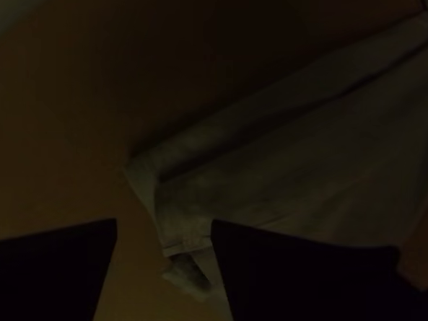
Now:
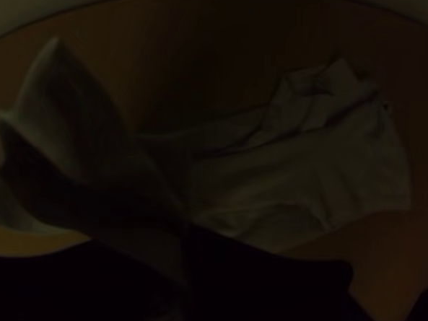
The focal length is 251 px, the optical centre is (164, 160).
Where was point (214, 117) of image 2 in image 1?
[226, 101]
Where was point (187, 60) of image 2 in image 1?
[156, 34]
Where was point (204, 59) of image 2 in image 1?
[180, 23]
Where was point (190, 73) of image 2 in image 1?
[166, 49]
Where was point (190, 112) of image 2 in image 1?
[187, 106]
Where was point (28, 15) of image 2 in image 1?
out of view
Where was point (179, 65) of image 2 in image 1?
[146, 44]
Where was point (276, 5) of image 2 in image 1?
out of view
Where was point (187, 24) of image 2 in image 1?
out of view
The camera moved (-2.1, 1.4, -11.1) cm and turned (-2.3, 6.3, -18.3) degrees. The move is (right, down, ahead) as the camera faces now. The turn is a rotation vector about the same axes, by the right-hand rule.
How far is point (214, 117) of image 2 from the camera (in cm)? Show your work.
Match in image 1: (226, 101)
Lens distortion: small
With the camera's turn undone = (226, 101) rotated by (2.3, -6.3, 18.3) degrees = (215, 110)
Shift in y = 110 - 117 = -7 px, too small to triangulate
Estimated depth ~ 28.2 cm
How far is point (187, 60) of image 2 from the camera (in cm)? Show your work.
Match in image 1: (156, 34)
Lens distortion: too large to triangulate
Estimated depth ~ 28.8 cm
